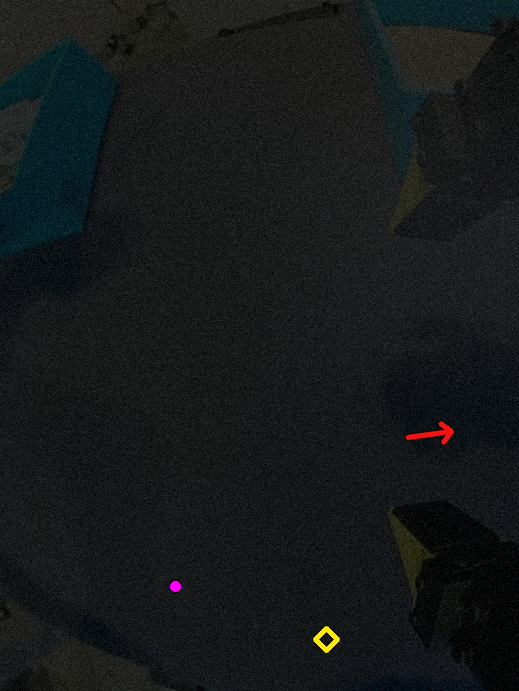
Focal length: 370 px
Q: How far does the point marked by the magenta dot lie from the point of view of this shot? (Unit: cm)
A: Roughly 37.4 cm.
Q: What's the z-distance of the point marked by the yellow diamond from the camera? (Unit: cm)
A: Looks like 31.7 cm.
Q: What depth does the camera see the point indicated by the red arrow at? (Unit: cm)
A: 31.3 cm, roughly.
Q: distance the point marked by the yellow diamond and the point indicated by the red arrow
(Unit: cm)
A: I get 27.2 cm.
